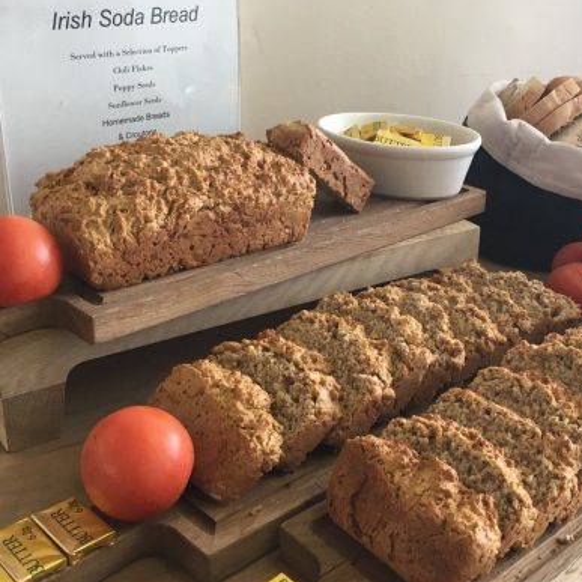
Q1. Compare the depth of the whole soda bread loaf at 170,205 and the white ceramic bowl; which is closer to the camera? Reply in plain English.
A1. Between the whole soda bread loaf at 170,205 and the white ceramic bowl, the one closer to the camera is the whole soda bread loaf.

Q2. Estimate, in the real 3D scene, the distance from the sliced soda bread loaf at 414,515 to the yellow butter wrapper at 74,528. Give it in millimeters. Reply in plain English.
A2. A string stretched from the sliced soda bread loaf at 414,515 to the yellow butter wrapper at 74,528 would measure 186 mm.

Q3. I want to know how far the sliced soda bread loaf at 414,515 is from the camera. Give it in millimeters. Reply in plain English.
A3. The depth of the sliced soda bread loaf at 414,515 is 679 mm.

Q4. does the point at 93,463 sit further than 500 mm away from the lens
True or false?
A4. True

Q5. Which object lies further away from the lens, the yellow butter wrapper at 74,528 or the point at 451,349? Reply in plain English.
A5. Looking at the yellow butter wrapper at 74,528 and the point at 451,349, the one further back is the point at 451,349.

